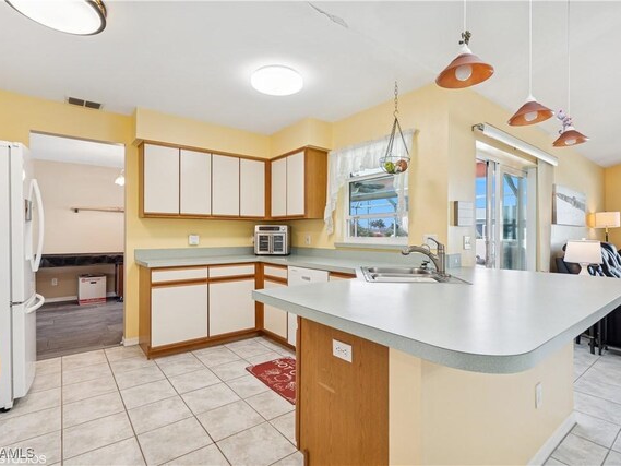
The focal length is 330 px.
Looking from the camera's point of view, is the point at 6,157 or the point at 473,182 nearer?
the point at 6,157

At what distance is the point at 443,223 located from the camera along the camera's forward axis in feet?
8.98

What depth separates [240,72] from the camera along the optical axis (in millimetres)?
2679

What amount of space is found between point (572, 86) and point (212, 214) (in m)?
3.89

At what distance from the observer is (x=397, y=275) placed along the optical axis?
235 centimetres

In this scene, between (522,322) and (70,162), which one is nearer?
(522,322)

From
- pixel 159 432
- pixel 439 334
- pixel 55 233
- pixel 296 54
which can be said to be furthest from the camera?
pixel 55 233

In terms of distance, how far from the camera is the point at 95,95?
303 centimetres

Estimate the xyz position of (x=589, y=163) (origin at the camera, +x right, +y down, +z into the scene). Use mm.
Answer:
(5333, -1332, 6345)

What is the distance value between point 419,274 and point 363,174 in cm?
145

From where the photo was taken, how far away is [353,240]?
359 centimetres

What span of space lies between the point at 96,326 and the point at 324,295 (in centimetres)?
404

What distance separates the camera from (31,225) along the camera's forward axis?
2374 mm

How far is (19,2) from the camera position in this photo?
1645 millimetres

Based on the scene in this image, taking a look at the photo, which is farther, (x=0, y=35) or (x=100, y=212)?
(x=100, y=212)

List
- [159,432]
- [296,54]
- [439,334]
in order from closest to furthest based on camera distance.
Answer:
1. [439,334]
2. [159,432]
3. [296,54]

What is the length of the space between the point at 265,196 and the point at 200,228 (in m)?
0.90

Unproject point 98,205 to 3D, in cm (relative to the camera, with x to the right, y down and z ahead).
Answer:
(-392, -50, 609)

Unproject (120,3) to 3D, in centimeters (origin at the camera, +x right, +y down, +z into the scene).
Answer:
(-109, -131, 188)

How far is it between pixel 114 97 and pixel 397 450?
353cm

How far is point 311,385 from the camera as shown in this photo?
1.51m

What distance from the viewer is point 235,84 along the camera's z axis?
2895mm

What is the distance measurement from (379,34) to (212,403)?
2762mm
